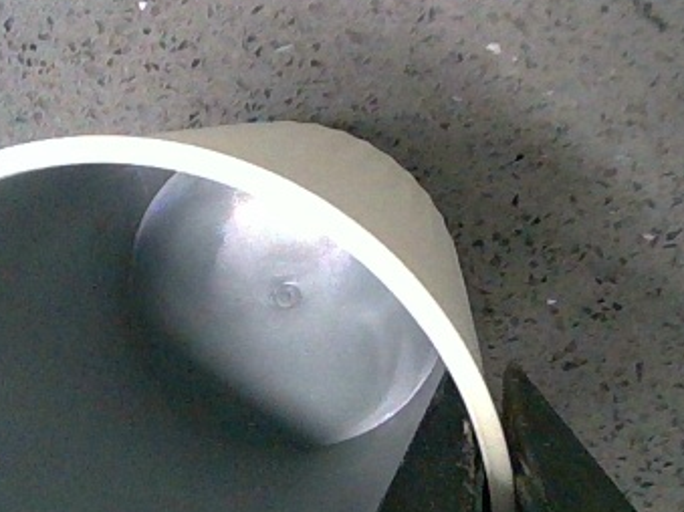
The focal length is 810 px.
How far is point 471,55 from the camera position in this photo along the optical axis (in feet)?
0.598

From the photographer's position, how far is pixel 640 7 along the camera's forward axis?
0.178m

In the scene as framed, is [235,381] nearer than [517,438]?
No

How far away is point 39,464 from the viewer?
12.4 centimetres

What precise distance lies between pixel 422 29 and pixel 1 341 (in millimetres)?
113

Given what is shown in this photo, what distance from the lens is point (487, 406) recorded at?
80 millimetres

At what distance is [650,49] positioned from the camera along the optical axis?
17.8 centimetres

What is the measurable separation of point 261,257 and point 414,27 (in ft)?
0.209

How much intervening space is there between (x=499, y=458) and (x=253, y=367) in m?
0.103

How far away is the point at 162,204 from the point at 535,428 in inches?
4.36

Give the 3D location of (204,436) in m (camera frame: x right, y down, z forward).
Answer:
(-0.027, 0.036, 0.167)

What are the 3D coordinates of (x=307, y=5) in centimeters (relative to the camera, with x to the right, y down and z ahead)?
(-0.8, -5.9, 18.5)

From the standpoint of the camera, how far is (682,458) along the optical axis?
0.595 feet

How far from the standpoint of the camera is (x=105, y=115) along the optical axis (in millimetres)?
191

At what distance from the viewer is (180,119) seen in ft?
0.622

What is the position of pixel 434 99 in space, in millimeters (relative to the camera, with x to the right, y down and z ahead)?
(22, -36, 183)

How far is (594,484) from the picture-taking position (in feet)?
0.252

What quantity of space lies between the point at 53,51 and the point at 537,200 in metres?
0.119

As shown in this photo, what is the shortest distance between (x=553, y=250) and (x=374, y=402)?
0.053 metres

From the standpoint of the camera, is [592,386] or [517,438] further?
[592,386]

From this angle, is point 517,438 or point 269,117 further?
point 269,117
